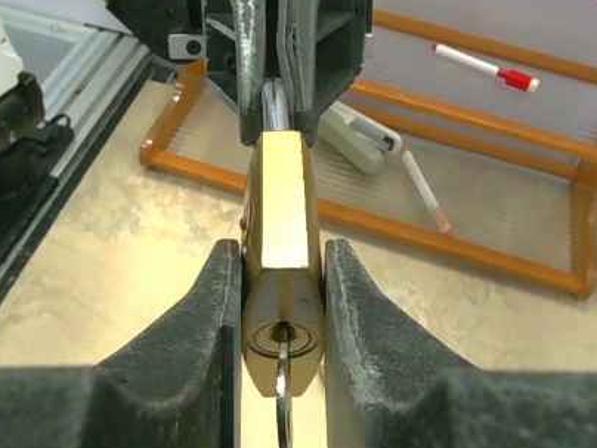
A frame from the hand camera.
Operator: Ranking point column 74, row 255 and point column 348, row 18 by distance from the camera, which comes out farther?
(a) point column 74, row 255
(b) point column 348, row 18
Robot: a
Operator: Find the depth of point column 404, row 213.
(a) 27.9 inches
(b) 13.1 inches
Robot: a
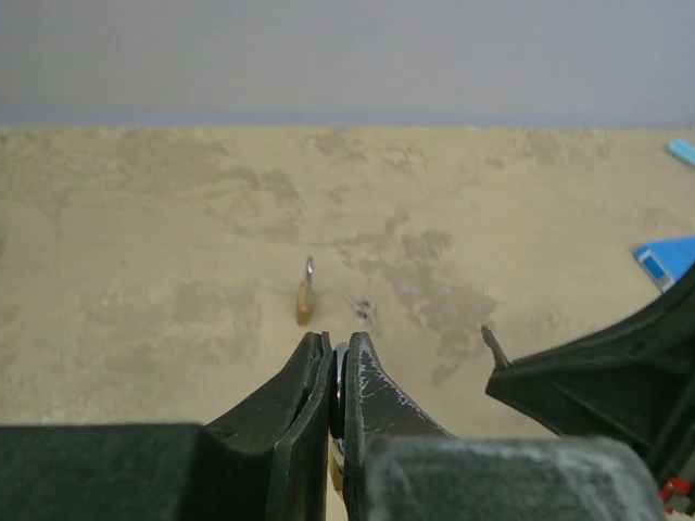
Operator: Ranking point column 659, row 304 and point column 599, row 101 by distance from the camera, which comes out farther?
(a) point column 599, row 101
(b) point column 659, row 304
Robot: a
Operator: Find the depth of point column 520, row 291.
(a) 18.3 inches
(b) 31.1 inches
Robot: a
